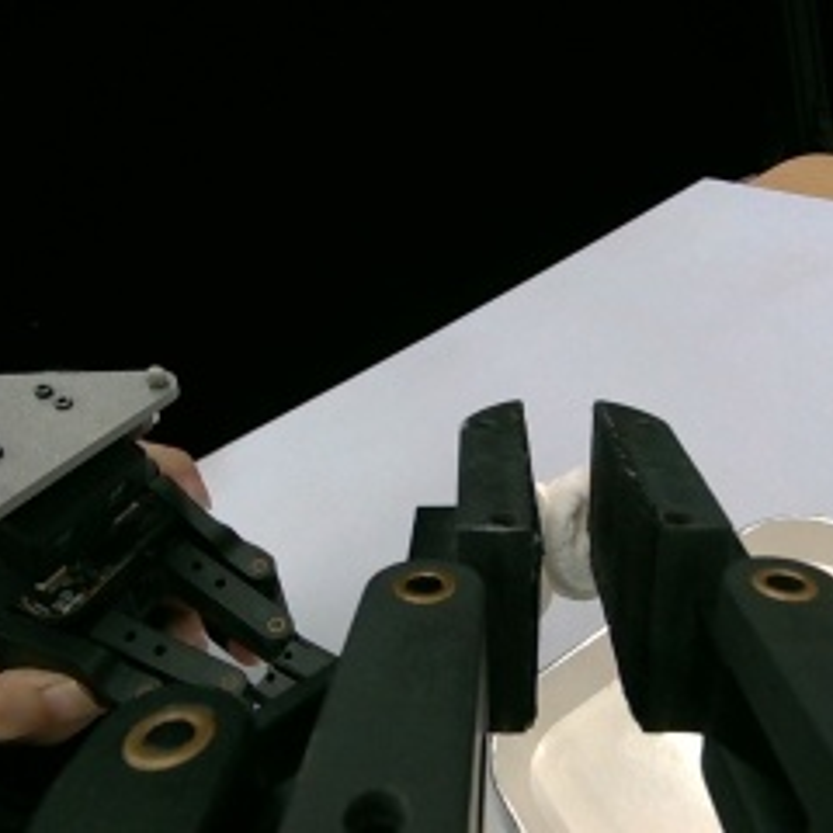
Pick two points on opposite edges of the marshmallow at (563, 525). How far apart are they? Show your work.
True size ~ 1.7 cm
Edges: (560, 478), (570, 599)
Apparent size = sqrt((570 - 560)**2 + (599 - 478)**2) = 121 px
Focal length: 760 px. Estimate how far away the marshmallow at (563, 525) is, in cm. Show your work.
Depth = focal length * true size / apparent size = 760 * 1.7 / 121 = 10.7 cm
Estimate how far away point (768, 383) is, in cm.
37.3
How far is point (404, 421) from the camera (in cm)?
47.0
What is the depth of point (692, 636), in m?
0.076
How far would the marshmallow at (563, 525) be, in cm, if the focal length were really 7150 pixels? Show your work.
Depth = focal length * true size / apparent size = 7150 * 1.7 / 121 = 100.5 cm
